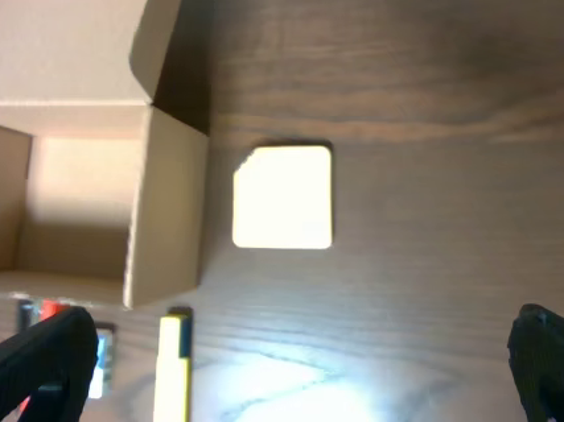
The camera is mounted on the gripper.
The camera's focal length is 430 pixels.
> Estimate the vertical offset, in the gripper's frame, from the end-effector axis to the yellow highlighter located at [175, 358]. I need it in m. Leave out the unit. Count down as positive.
0.211
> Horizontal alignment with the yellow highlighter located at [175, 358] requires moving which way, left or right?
left
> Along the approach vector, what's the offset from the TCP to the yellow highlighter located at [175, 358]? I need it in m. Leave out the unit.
0.192
